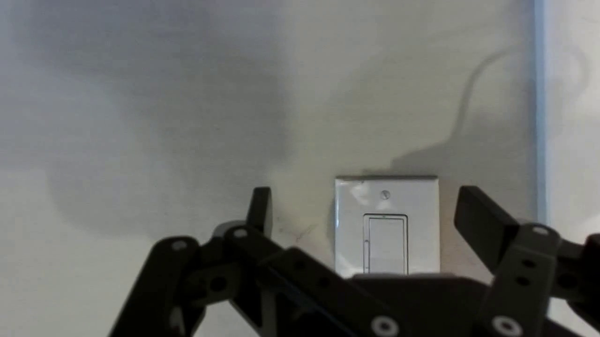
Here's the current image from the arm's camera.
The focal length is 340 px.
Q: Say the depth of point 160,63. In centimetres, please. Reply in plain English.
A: The depth of point 160,63 is 32 centimetres.
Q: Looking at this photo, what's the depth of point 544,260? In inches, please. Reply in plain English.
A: In camera coordinates, point 544,260 has a depth of 4 inches.
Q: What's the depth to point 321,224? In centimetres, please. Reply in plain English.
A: Point 321,224 is at a depth of 29 centimetres.
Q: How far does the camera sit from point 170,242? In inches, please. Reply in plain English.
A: Relative to the camera, point 170,242 sits at a depth of 4 inches.
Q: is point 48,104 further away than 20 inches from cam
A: No.
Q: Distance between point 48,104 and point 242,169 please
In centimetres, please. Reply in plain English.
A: Point 242,169 lies at a distance from point 48,104 of about 23 centimetres.
